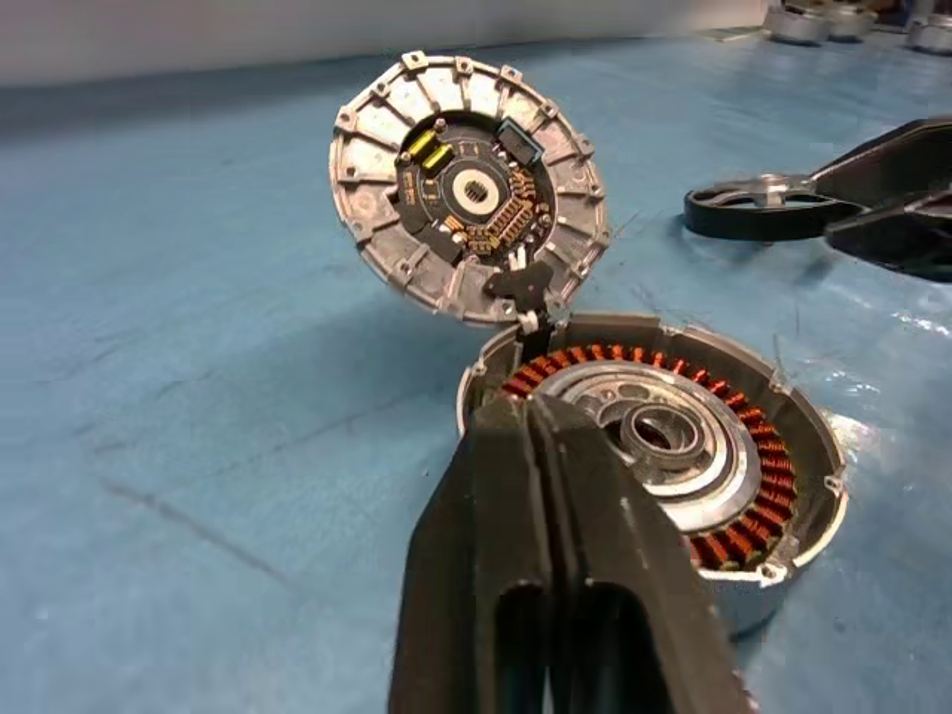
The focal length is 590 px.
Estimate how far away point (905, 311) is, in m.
0.264
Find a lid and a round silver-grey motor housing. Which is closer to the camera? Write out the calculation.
Lid: pixel (467, 189), depth ≈ 19.1 cm
Round silver-grey motor housing: pixel (689, 446), depth ≈ 14.9 cm
Comparison: 14.9 < 19.1
Closer: round silver-grey motor housing
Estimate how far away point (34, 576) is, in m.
0.140
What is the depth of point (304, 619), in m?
0.136
